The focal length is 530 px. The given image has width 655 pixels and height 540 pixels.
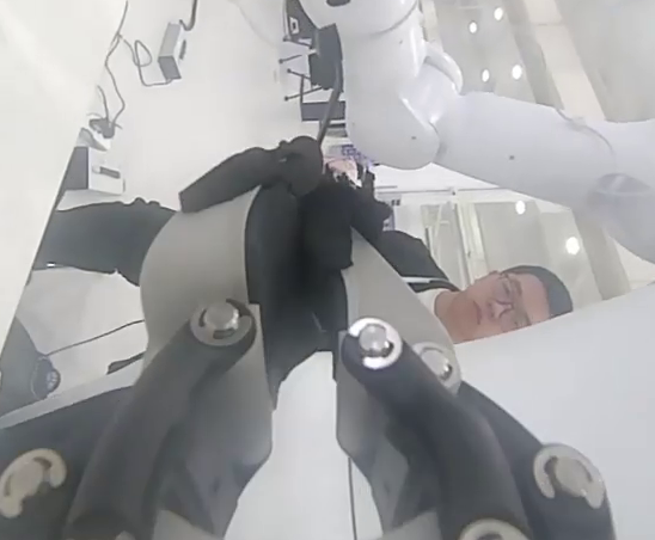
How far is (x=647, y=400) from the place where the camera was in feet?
1.161

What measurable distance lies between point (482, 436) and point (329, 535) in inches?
11.66

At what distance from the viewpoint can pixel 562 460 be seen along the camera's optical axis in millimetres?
79

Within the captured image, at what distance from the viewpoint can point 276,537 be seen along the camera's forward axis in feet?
1.109

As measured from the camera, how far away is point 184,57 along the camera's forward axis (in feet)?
8.186

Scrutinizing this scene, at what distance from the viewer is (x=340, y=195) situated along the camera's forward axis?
0.125 meters

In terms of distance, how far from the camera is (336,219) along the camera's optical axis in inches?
4.70

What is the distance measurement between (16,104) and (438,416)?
0.385 meters

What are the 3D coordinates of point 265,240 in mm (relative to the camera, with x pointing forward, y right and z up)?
(110, -13, 7)

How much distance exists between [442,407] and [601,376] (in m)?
0.338

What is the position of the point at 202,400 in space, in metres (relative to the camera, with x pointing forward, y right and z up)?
(0.083, -0.019, -0.019)

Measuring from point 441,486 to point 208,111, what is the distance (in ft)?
10.074

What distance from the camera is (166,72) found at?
2254 mm

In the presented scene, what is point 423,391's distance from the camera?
0.085 meters

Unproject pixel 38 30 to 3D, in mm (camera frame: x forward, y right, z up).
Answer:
(376, -220, 183)

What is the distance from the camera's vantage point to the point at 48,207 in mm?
392
